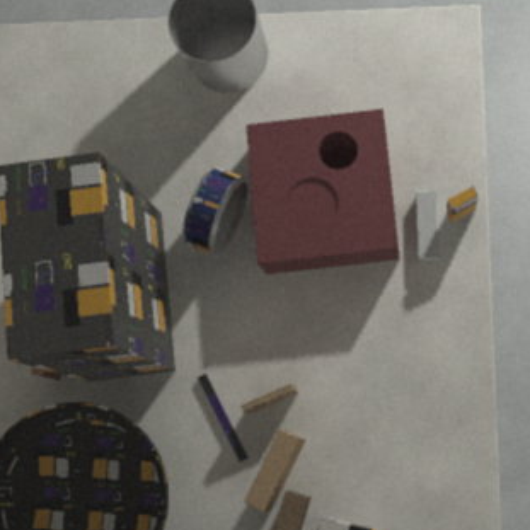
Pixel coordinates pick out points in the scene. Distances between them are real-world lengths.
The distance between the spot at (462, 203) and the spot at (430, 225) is 5.2 centimetres.
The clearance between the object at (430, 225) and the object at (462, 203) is 1.0 centimetres.
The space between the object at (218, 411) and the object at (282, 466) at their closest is 2.3 centimetres.
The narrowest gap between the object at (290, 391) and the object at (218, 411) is 2.1 centimetres.
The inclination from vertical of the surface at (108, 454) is 64°.
